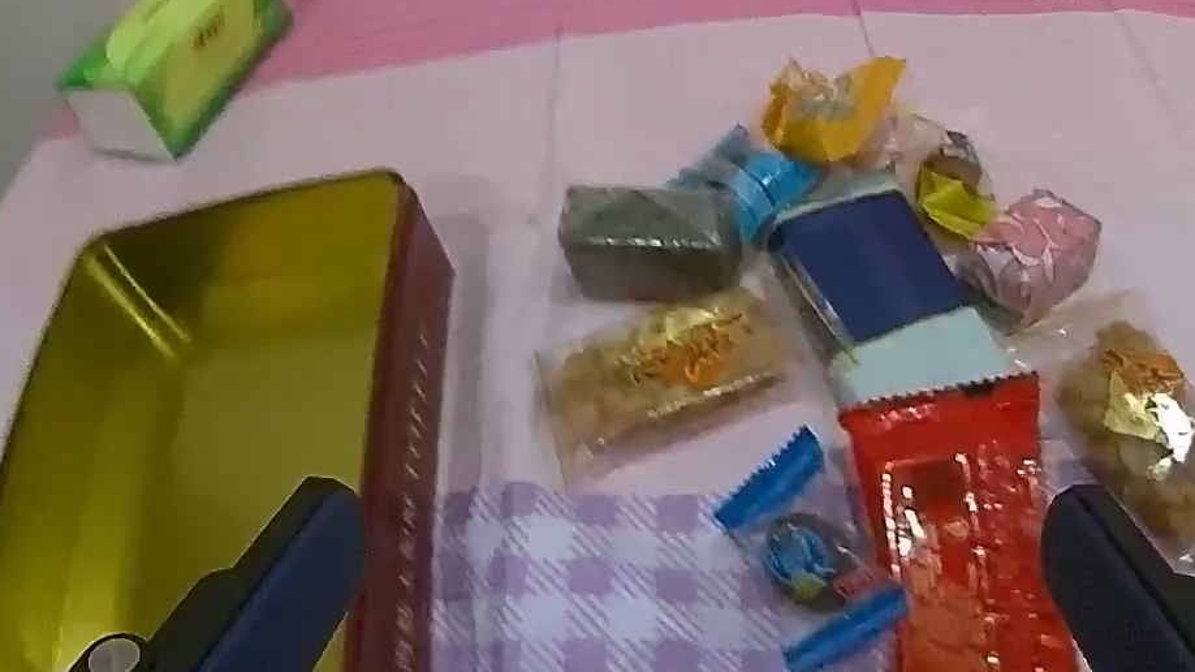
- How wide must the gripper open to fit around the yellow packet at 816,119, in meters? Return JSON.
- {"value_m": 0.049}
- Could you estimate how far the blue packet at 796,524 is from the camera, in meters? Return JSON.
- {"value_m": 0.215}
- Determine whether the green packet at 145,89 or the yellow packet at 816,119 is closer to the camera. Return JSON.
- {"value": "yellow packet"}
